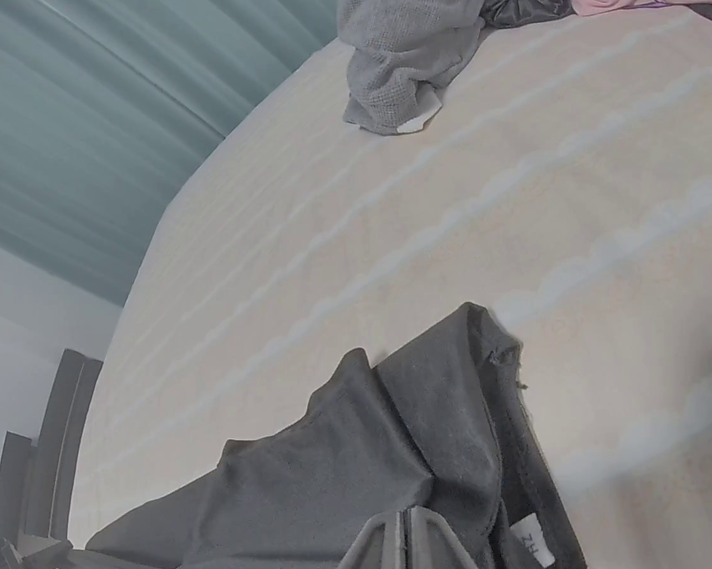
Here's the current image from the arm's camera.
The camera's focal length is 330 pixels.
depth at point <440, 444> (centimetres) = 11.1
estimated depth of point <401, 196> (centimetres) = 23.8
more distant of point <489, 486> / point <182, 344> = point <182, 344>
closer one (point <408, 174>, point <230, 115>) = point <408, 174>
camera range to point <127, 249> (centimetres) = 188.5
